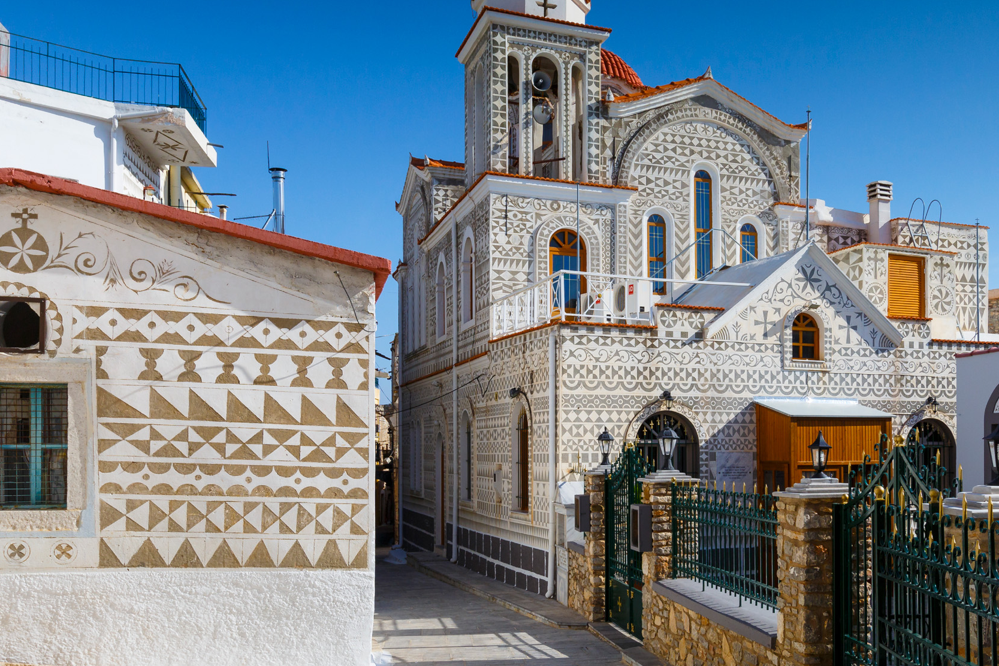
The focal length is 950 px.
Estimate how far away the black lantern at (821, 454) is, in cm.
752.0
